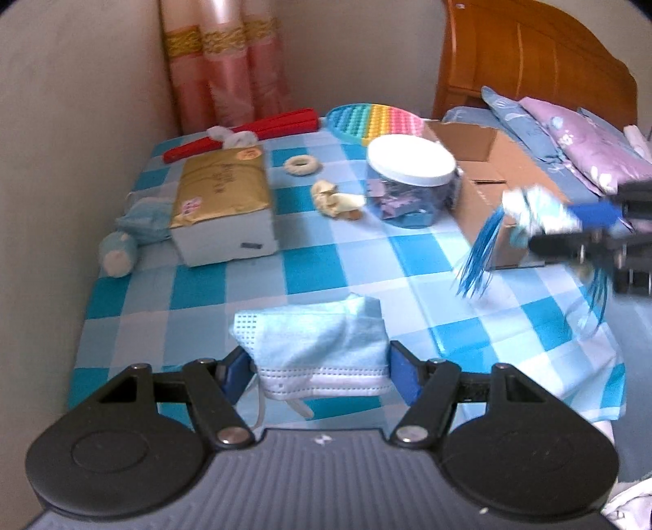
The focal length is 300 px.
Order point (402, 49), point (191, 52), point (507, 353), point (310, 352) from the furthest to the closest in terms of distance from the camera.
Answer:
point (402, 49)
point (191, 52)
point (507, 353)
point (310, 352)

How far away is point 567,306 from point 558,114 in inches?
35.77

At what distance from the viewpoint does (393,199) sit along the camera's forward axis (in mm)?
309

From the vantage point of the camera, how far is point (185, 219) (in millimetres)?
248

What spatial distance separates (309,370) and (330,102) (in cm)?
124.5

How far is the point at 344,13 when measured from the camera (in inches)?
32.64

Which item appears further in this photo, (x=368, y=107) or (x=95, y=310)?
(x=368, y=107)

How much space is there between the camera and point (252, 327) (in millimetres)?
126

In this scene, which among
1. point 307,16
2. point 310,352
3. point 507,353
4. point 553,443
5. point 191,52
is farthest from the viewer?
point 307,16

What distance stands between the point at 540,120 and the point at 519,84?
34.4cm

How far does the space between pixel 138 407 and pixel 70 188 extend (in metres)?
0.305

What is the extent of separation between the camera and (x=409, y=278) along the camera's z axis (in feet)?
0.923

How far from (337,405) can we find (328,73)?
1.208m

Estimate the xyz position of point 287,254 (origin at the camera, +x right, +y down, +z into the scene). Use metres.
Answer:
(-0.036, -0.020, 0.301)

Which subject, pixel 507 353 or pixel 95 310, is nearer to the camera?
pixel 507 353

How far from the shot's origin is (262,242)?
28.3 cm

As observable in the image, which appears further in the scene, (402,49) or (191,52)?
(402,49)

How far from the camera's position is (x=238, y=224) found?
259mm

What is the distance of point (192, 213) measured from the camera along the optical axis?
9.83 inches

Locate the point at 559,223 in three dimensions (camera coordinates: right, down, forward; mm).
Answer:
(137, -30, 136)

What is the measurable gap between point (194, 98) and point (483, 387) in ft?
2.393

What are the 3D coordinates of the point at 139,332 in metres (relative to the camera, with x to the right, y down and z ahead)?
(-0.167, 0.053, 0.238)

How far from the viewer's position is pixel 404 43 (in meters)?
0.936
